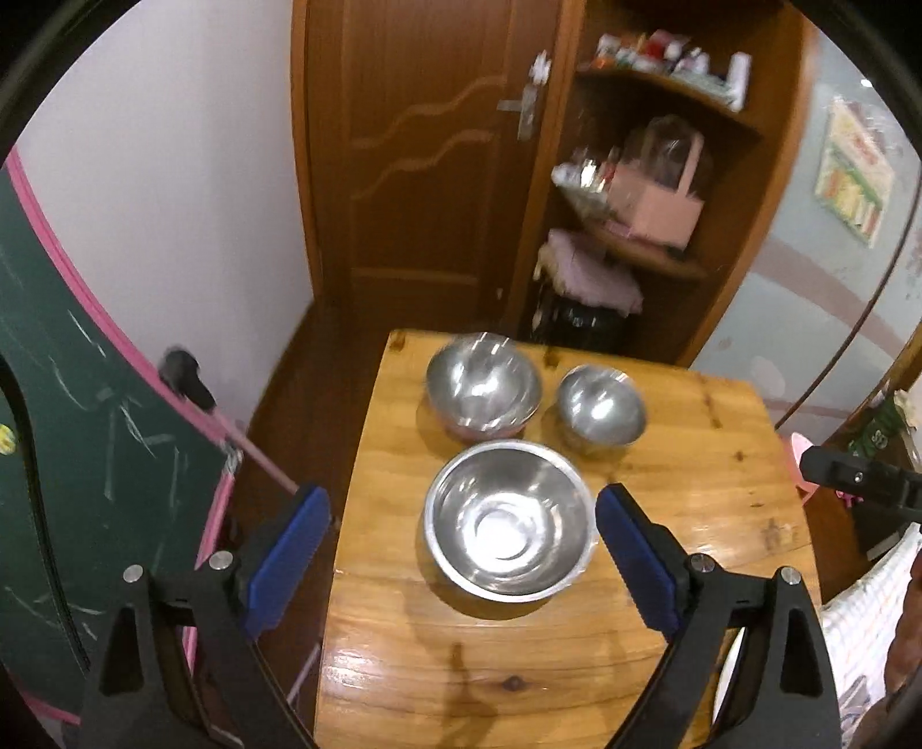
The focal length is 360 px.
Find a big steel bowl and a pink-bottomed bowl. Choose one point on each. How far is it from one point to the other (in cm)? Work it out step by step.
Big steel bowl: pixel (510, 528), depth ≈ 32.7 cm
Pink-bottomed bowl: pixel (483, 384), depth ≈ 39.2 cm
Difference in the image plane ≈ 14.4 cm
Depth difference = 39.2 - 32.7 = 6.5 cm
Straight-line distance = √(difference in the image plane² + depth difference²) = √(14.4² + 6.5²) = 15.8 cm
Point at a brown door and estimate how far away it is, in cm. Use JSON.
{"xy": [415, 144], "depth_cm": 99.4}
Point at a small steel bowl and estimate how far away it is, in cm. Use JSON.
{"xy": [601, 407], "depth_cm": 39.6}
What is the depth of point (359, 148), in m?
0.997
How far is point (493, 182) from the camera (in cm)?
109.3
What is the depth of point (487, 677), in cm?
23.4
